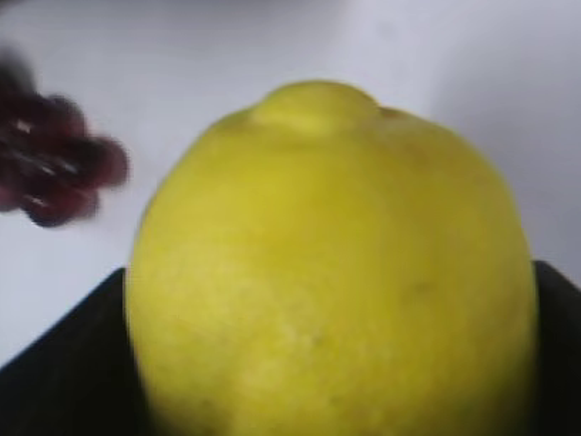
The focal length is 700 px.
### Estimate how far pixel (x=304, y=334) lies from pixel (x=53, y=231) in the physical scene. Tell me briefly.
Around 8.5 inches, point to point.

### In this picture, how far from the camera is pixel (x=53, y=231)? Answer in a sentence.
Its depth is about 10.8 inches.

### please estimate depth for pixel (x=329, y=299)
Answer in a sentence.
I'd say 3.1 inches.

### Distance of pixel (x=304, y=334) from the lens? Tell me briefly.
Around 3.1 inches.

### Next: pixel (x=117, y=335) or pixel (x=396, y=262), which is closer to the camera? Answer in a sentence.
Pixel (x=396, y=262) is nearer.

